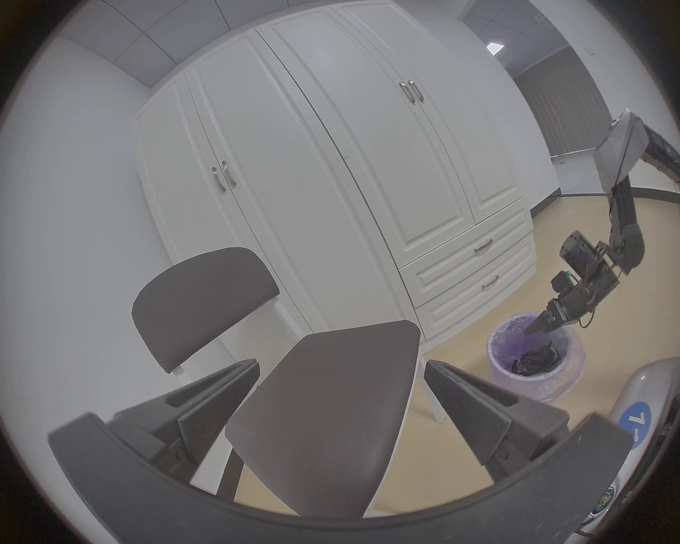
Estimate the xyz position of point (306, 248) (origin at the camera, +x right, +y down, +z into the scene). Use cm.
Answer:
(-11.5, -8.6, 63.1)

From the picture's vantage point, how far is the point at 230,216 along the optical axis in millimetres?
586

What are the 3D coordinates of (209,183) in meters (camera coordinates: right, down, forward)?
(-0.486, -0.331, 0.552)

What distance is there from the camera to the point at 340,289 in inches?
26.41

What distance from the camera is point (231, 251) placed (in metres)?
0.487

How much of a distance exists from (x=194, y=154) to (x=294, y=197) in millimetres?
465

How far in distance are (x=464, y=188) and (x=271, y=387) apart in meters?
0.930

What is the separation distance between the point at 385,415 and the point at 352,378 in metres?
0.103

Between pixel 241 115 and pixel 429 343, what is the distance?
1.227 metres

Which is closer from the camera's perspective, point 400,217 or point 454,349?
point 400,217

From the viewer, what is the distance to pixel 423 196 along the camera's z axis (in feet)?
2.012

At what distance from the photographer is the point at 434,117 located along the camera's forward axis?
0.541 meters

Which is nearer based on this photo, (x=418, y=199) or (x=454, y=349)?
(x=418, y=199)

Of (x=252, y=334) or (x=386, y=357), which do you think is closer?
(x=386, y=357)

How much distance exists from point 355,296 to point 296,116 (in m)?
0.696

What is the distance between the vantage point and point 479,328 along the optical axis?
70.8cm

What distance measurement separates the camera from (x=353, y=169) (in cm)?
58.0

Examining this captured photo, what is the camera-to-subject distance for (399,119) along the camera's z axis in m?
0.543

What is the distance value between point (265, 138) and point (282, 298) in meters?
0.587

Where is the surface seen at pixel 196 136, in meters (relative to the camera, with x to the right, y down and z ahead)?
(-0.567, -0.541, 0.500)

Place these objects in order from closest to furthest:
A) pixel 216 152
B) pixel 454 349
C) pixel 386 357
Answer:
1. pixel 386 357
2. pixel 216 152
3. pixel 454 349

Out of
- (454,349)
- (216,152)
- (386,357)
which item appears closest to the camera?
(386,357)

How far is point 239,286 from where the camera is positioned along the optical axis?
46.8cm
